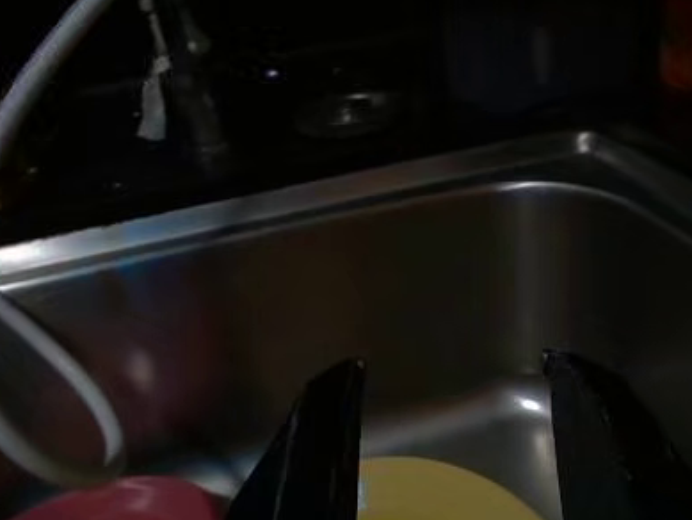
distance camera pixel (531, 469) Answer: Maybe 45.8 cm.
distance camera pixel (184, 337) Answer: Maybe 46.1 cm.
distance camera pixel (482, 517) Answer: Maybe 32.2 cm.
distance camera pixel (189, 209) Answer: Maybe 46.5 cm.
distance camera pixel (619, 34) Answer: Maybe 48.4 cm.
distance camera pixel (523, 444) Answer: Maybe 47.5 cm.
